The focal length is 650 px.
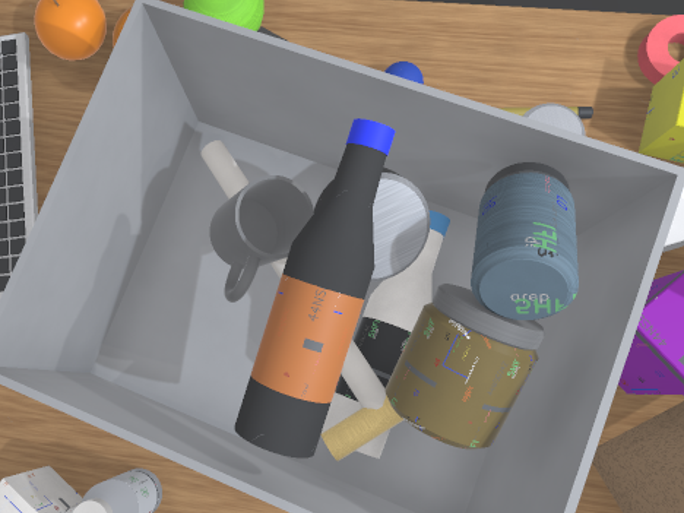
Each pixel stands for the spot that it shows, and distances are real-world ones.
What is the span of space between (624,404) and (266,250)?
36.5 cm

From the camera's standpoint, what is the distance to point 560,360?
0.530m

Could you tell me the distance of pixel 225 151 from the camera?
24.51 inches

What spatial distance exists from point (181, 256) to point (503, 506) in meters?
0.376

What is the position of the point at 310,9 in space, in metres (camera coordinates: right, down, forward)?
(-0.037, -0.268, 0.718)

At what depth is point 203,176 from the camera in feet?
2.212

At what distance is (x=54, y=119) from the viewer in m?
0.686

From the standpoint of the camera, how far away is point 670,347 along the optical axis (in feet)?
1.737

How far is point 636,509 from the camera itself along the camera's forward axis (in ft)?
1.920

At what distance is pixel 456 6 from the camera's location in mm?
721

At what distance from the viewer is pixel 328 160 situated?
0.661 m

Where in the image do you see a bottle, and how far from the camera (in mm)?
(117, 504), 502 mm

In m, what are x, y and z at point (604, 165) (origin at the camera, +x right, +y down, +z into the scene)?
(0.177, -0.062, 0.478)

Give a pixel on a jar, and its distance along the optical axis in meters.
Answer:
[462, 369], 0.452 meters
